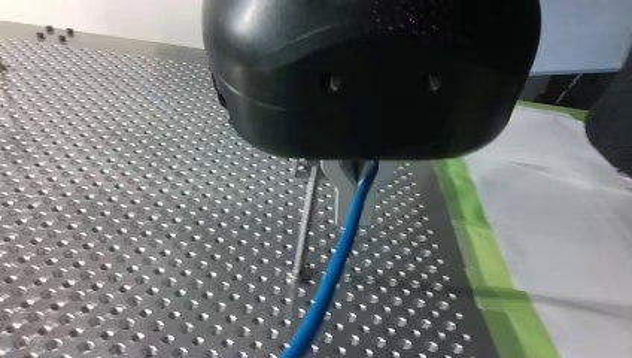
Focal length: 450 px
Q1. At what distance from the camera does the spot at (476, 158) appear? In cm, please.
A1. Approx. 59cm.

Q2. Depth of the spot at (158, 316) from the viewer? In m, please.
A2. Approx. 0.32m.

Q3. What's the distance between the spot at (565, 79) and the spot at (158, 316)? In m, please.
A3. Approx. 1.20m.

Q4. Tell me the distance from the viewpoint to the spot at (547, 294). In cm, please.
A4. Approx. 41cm.

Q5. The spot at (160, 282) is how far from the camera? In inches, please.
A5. Approx. 14in.

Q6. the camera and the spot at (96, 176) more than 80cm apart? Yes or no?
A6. No.

